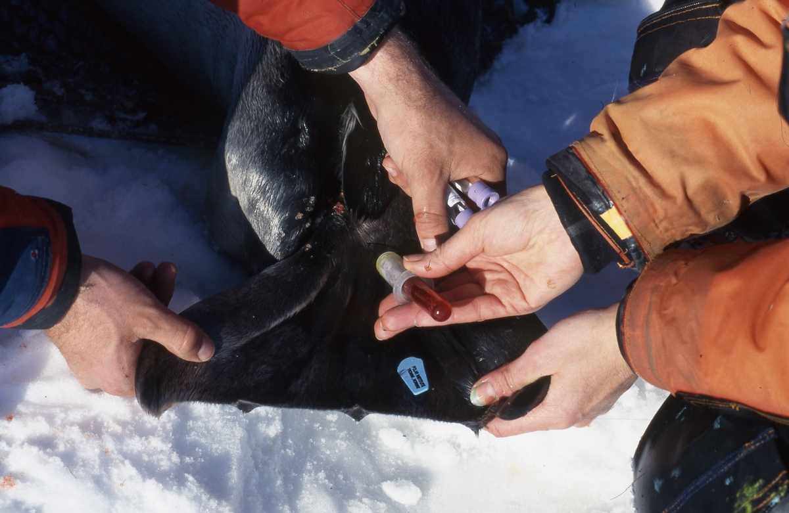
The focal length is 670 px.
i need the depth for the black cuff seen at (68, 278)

It's roughly 55.3 centimeters from the lens.

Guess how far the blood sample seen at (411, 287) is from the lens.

Roughly 56.4 centimeters from the viewpoint.

